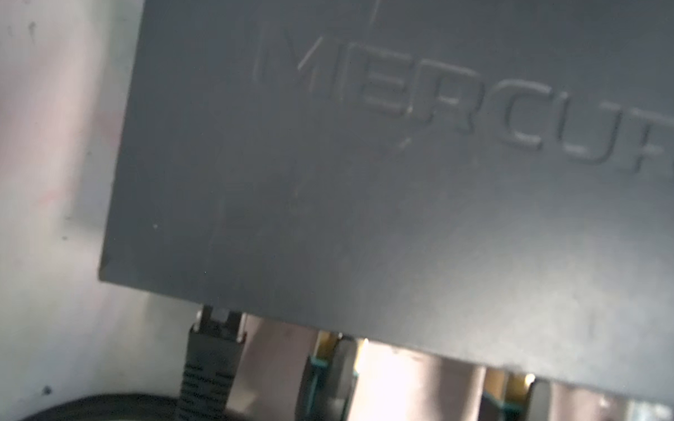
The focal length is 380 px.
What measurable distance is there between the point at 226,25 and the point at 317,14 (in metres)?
0.02

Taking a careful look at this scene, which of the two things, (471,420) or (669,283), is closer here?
(669,283)

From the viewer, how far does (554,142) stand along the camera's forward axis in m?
0.08

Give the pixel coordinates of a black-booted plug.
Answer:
(210, 359)

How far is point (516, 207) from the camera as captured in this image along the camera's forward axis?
3.20 inches

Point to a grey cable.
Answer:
(637, 417)

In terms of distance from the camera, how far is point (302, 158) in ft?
0.25

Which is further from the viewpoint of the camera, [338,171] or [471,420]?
[471,420]

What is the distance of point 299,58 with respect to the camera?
0.250ft

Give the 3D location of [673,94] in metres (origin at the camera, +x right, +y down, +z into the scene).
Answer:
(0.065, -0.021, 0.085)

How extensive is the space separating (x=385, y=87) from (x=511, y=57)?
25 millimetres

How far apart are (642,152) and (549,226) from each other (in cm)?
2.3

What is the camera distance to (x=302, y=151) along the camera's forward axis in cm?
7.6

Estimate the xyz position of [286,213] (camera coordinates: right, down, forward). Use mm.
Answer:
(-11, 1, 75)

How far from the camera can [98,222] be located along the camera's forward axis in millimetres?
96

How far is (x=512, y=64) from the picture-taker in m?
0.08

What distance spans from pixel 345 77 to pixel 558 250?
54mm

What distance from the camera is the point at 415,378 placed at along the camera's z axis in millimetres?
110
